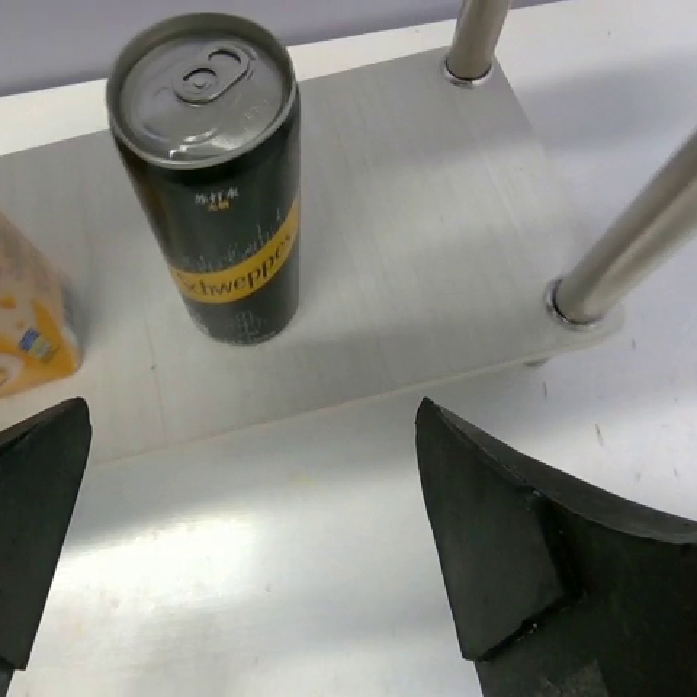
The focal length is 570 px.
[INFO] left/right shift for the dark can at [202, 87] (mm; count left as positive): 15
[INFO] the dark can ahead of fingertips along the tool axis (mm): 77
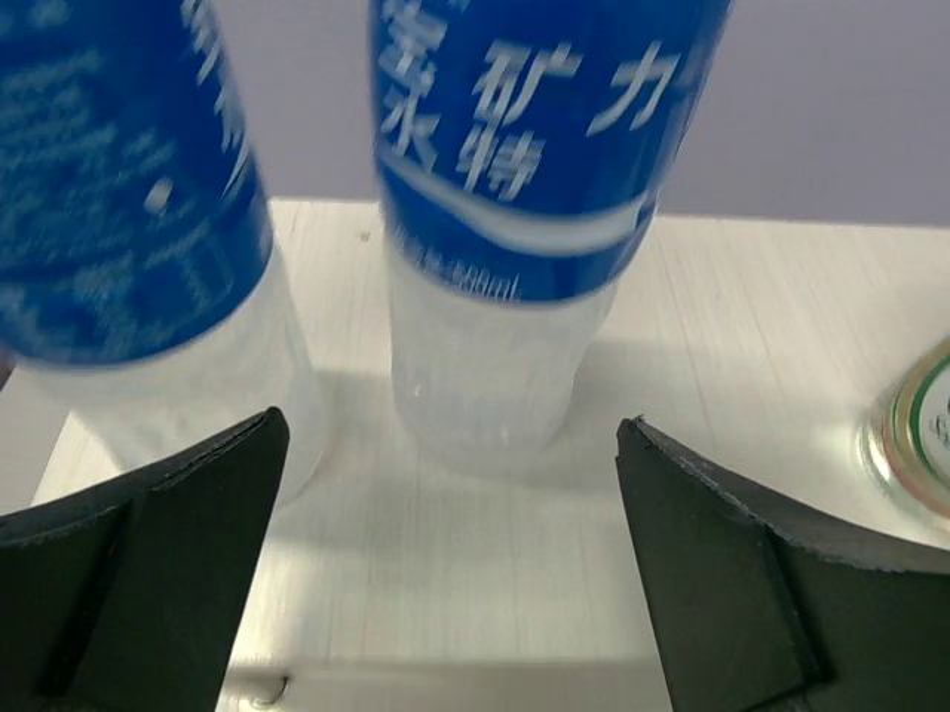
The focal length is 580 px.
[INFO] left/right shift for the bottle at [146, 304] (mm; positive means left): 52
